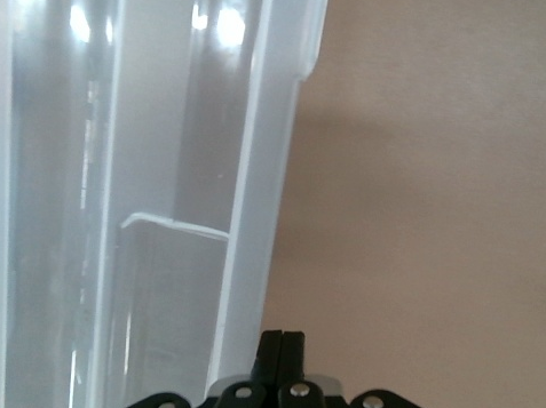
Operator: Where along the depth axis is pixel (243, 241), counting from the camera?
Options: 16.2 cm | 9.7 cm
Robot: 16.2 cm
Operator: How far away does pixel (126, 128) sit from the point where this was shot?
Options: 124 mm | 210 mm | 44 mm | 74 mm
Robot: 210 mm
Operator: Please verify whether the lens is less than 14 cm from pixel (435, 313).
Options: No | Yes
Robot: No
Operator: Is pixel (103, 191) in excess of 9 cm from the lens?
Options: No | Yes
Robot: Yes
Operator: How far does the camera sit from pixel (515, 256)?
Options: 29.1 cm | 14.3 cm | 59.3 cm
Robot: 29.1 cm
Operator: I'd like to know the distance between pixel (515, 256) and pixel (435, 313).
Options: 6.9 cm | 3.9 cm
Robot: 6.9 cm
